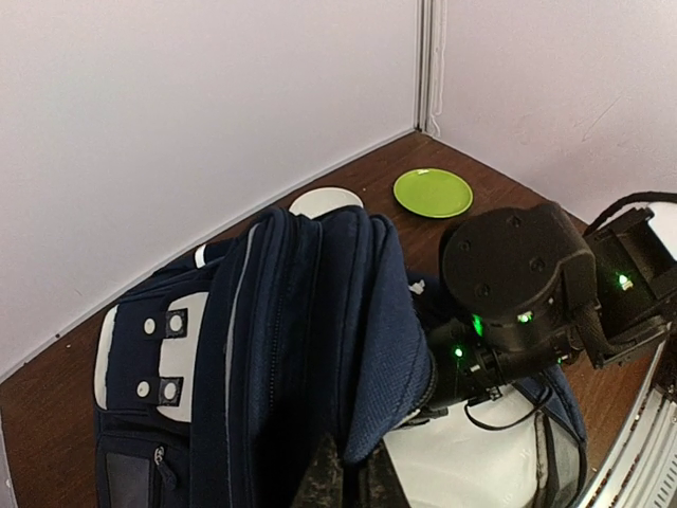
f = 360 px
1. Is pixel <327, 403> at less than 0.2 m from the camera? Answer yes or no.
yes
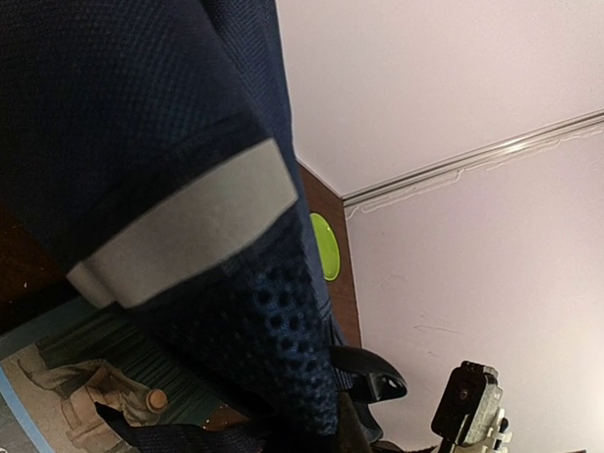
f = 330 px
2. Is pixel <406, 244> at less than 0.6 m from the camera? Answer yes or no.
no
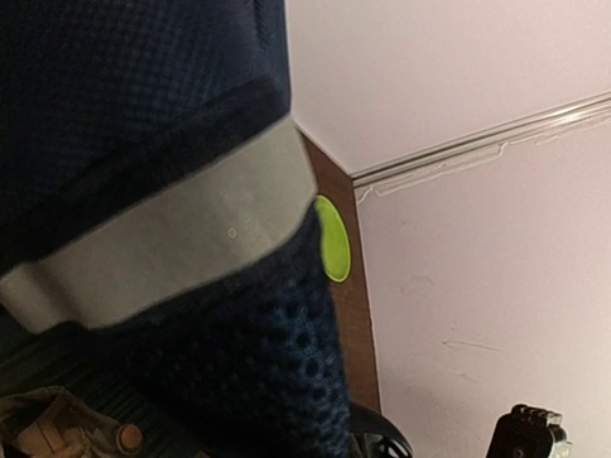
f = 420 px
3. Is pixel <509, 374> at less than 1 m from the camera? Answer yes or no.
yes
